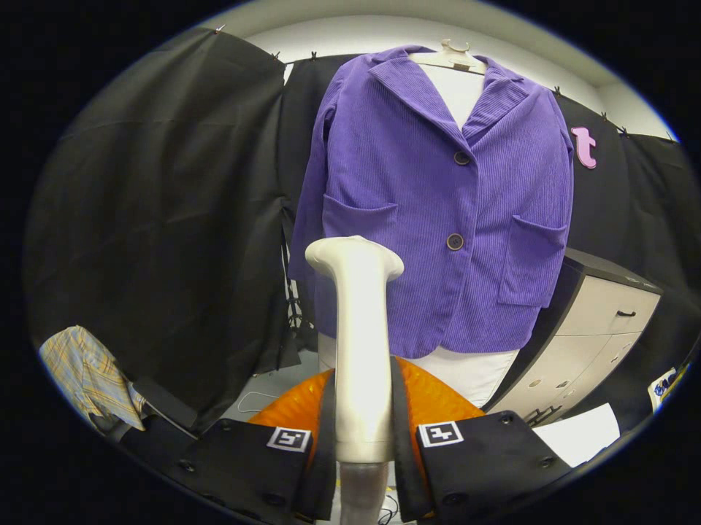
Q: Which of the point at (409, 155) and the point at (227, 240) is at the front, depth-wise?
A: point at (409, 155)
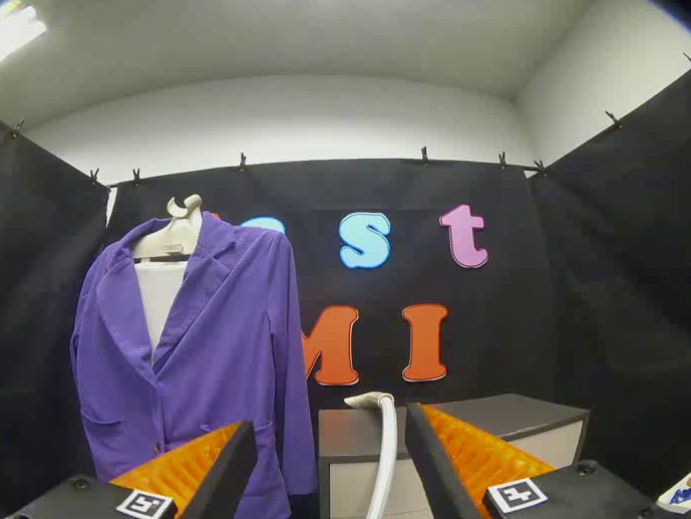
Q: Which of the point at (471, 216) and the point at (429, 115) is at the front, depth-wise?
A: point at (471, 216)
